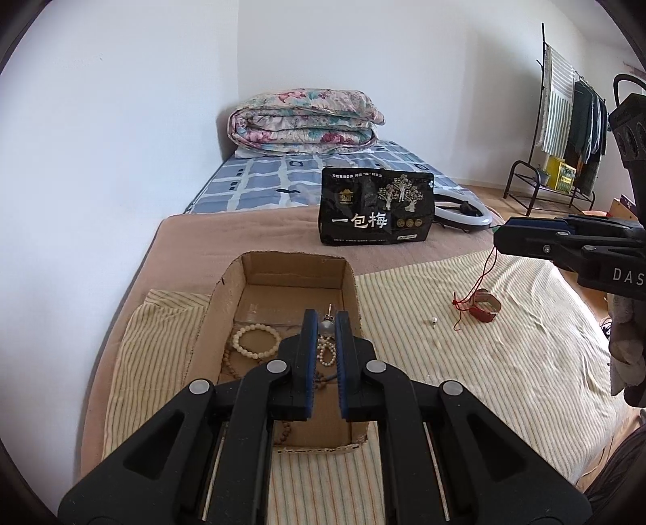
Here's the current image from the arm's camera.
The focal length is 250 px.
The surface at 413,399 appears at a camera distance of 2.2 inches.
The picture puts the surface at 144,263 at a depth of 16.3 inches.
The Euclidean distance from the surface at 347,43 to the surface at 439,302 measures 62.9 inches.
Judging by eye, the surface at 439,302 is 14.5 inches from the camera.
